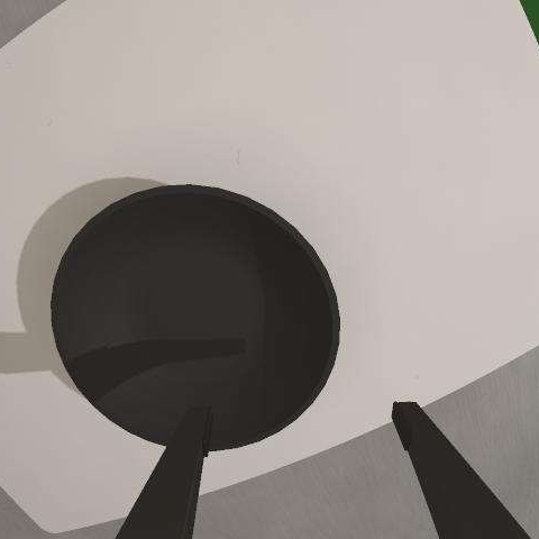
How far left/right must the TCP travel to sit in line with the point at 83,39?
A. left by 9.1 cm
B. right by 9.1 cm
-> A
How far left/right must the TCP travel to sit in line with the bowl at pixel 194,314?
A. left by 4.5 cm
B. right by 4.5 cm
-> A
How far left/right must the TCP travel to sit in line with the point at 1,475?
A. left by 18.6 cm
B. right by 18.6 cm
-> A
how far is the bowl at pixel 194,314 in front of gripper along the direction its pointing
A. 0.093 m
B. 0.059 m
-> B
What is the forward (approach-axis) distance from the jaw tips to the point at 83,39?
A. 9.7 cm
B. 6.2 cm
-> B
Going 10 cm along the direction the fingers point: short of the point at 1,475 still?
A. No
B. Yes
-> A
